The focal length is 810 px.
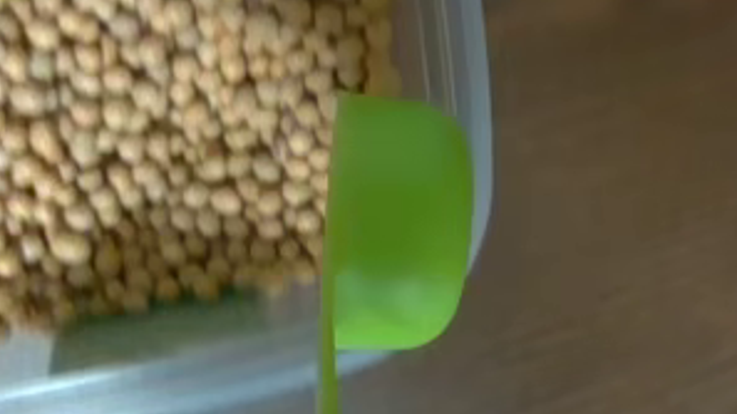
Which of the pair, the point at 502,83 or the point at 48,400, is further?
the point at 502,83

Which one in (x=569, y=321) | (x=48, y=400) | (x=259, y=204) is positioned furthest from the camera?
(x=569, y=321)

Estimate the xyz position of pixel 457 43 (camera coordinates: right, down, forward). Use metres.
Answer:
(0.017, -0.031, 0.160)

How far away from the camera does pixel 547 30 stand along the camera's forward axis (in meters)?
0.242

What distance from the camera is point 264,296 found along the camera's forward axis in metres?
0.184

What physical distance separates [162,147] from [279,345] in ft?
0.173

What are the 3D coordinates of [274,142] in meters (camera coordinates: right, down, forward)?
(-0.022, -0.014, 0.186)

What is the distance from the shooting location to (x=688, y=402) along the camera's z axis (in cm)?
28.6

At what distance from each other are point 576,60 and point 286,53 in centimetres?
10.6

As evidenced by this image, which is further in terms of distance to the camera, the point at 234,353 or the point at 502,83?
the point at 502,83

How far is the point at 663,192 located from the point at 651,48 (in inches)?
1.79

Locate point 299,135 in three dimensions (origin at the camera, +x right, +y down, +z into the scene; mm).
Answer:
(-16, -16, 183)

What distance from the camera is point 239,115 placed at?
0.182 metres

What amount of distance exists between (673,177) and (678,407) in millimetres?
84

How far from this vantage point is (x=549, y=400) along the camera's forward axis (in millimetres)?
271

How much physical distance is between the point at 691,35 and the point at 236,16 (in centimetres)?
14.9

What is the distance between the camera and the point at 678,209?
267mm

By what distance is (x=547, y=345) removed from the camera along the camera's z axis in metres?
0.266

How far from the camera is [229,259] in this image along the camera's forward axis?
189 mm

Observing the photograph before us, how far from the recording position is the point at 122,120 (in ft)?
0.573

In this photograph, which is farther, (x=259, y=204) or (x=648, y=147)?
(x=648, y=147)

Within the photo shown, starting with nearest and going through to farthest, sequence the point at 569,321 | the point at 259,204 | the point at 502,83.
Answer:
the point at 259,204
the point at 502,83
the point at 569,321

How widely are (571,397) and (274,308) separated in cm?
13.6
